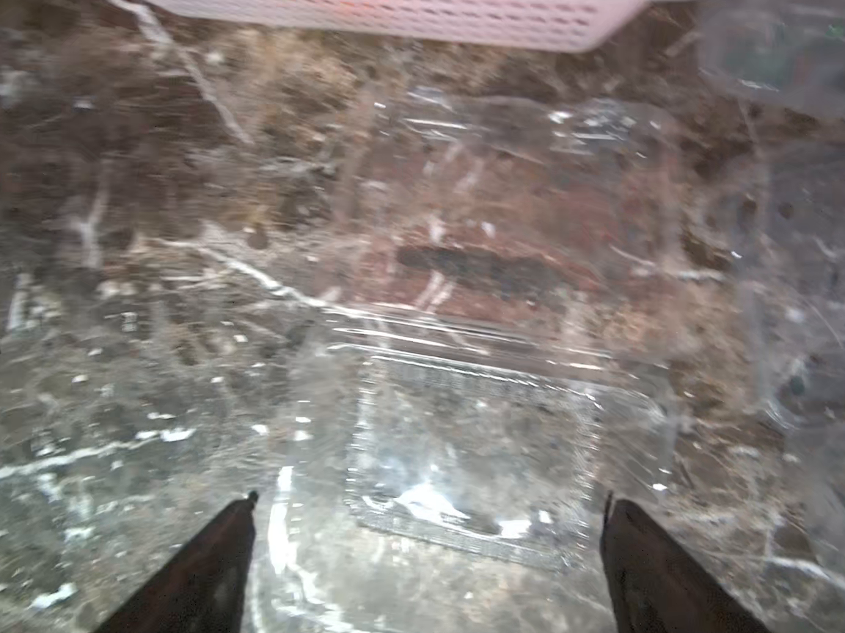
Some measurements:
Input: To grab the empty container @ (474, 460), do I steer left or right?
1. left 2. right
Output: 2
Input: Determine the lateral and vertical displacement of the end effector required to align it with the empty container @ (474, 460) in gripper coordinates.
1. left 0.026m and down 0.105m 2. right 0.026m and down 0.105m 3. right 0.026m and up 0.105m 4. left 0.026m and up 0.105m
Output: 2
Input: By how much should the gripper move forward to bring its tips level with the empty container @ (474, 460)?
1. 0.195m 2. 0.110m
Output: 2
